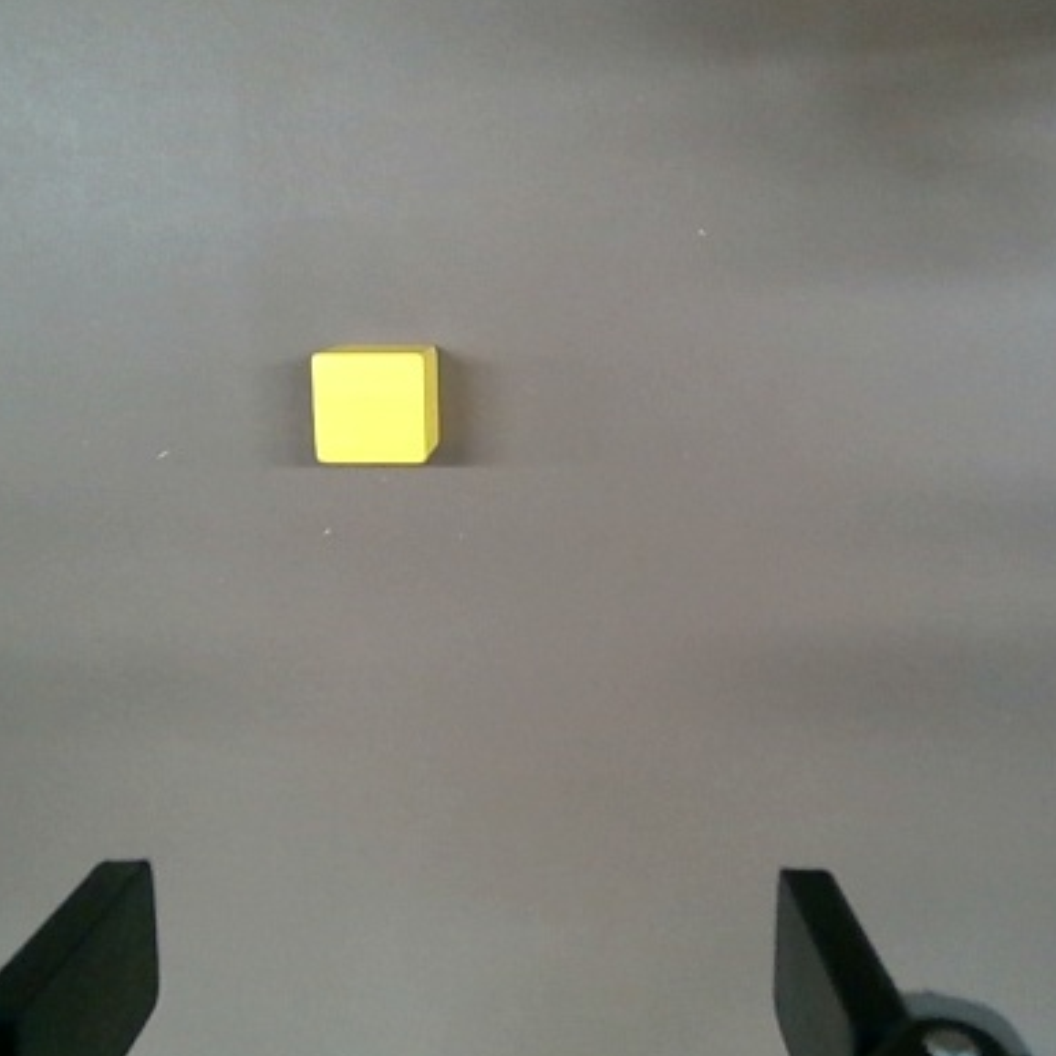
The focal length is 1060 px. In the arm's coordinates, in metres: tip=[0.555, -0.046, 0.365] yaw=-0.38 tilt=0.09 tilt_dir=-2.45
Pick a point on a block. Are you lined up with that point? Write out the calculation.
Block: at (378, 406)
Spot straight below the gripper: (547, 487)
Error right in the image ≈ -0.072 m
Error up in the image ≈ 0.046 m
Image right, in the arm's axes = (cos(yaw), sin(yaw)) = (cos(-0.38), sin(-0.38)) = (0.929, -0.371)
Image up, in the arm's axes = (-sin(yaw), cos(yaw)) = (0.371, 0.929)
Move = error right × image right + error up × image up = -0.072 × (0.929, -0.371) + 0.046 × (0.371, 0.929) = (-0.050, 0.069) m
Goal = tip + move = (0.555, -0.046) + (-0.050, 0.069) = (0.505, 0.023) m
Distance to move = √((-0.050)² + 0.069²) = 0.085 m
Lined up (within 0.02 m)? 0.085 ≥ 0.02, so no
